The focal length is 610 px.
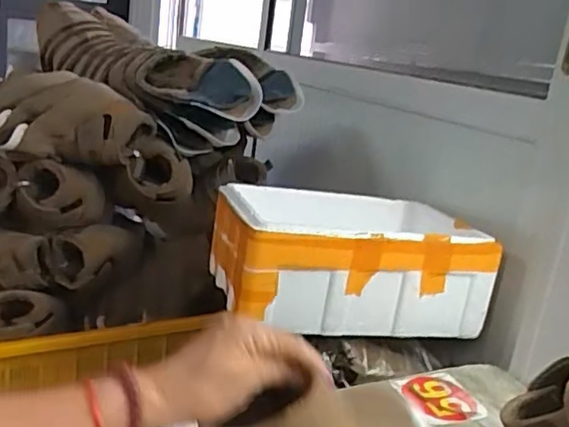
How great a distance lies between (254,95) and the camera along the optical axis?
1.128 meters

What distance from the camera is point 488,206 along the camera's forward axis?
118.5 centimetres

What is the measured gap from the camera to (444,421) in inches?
31.76

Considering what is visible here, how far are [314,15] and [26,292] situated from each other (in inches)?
50.23

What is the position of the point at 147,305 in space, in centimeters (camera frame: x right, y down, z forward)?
(-31.2, 20.9, 136.9)

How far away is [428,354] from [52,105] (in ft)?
2.525

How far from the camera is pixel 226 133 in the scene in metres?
1.212

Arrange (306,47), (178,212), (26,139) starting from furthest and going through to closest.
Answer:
(306,47), (178,212), (26,139)

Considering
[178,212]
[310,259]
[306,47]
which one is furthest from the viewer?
[306,47]

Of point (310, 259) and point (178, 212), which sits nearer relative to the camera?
point (310, 259)

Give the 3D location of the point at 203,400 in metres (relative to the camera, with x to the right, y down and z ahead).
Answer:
(-0.051, 0.119, 0.382)

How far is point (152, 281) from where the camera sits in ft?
4.532

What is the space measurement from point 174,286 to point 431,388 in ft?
2.253

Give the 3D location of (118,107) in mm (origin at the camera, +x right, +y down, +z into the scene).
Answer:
(-284, -181, 1023)

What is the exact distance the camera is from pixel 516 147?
1069 millimetres

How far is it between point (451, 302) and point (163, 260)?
0.690 m

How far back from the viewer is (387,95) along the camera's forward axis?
4.658ft

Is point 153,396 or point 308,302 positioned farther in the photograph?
point 308,302

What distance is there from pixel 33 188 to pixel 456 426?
817 millimetres

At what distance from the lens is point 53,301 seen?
1183 mm

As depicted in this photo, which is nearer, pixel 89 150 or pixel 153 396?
pixel 153 396

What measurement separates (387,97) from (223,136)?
1.425ft

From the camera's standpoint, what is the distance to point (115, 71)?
1.172 meters
